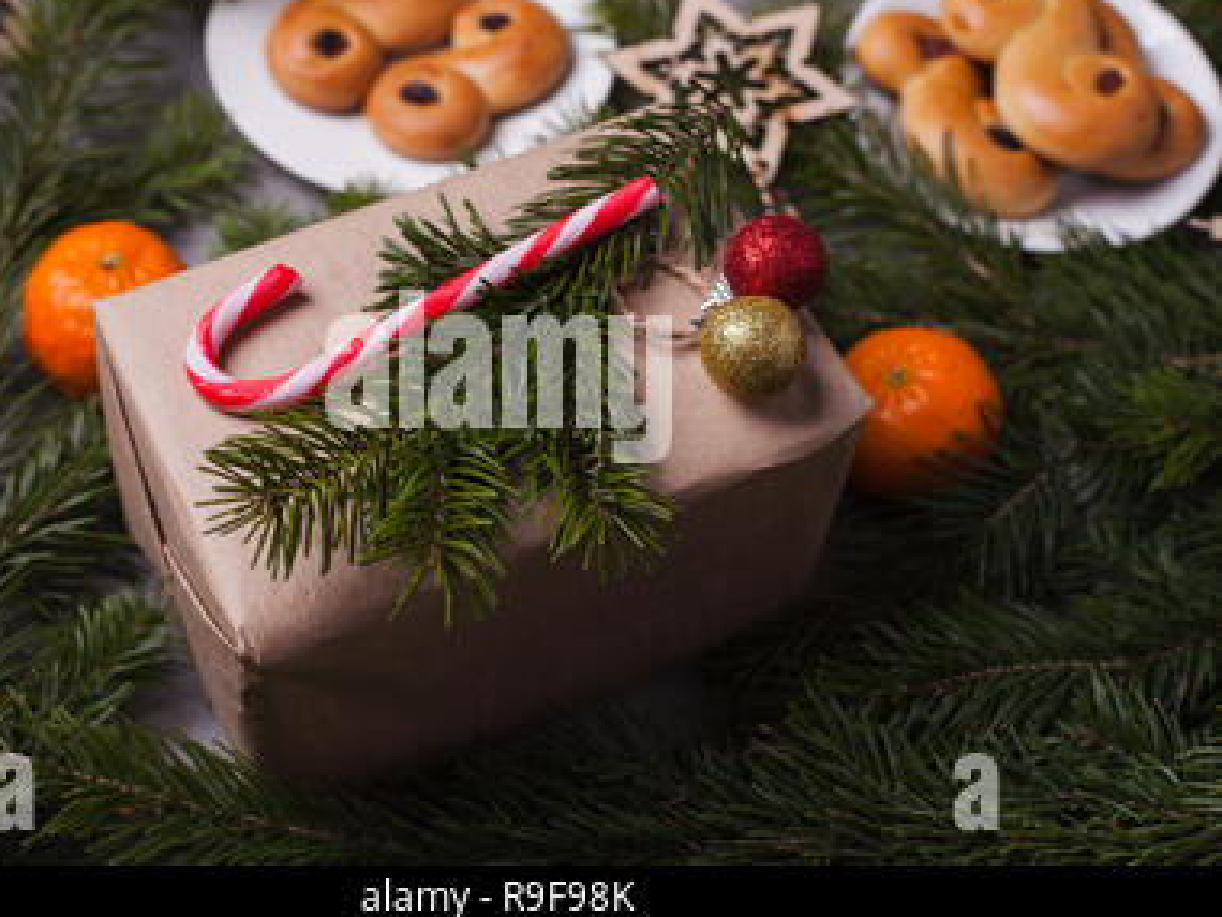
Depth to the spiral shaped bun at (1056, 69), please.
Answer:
About 78.5 cm.
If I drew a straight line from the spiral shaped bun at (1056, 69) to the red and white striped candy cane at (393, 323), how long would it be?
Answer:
About 31.8 cm.
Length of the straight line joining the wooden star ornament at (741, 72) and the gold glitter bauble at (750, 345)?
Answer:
About 21.7 cm.
